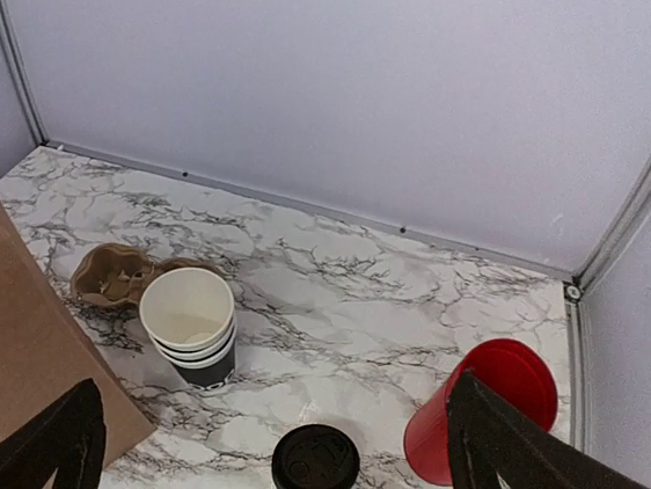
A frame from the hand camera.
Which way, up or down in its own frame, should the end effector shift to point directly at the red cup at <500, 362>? Down.
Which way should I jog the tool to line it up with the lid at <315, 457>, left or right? Right.
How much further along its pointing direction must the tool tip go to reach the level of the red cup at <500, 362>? 160 millimeters.
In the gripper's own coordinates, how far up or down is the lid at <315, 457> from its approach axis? 281 millimeters down.
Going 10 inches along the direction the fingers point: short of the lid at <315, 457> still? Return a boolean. False
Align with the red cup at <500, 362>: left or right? Right.
